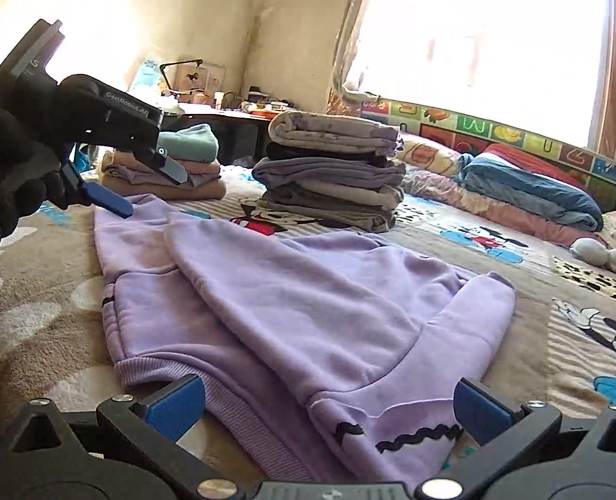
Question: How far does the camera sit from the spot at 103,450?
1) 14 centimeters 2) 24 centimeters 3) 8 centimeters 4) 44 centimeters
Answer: 3)

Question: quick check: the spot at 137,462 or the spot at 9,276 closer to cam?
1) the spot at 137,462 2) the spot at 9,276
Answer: 1)

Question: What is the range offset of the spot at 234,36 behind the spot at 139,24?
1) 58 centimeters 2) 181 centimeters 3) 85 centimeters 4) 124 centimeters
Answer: 1)

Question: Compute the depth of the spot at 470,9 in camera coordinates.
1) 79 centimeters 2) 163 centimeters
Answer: 2)

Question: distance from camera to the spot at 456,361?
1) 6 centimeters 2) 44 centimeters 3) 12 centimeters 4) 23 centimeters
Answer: 4)

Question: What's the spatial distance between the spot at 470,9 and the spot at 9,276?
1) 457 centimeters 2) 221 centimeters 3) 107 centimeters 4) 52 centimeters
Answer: 2)

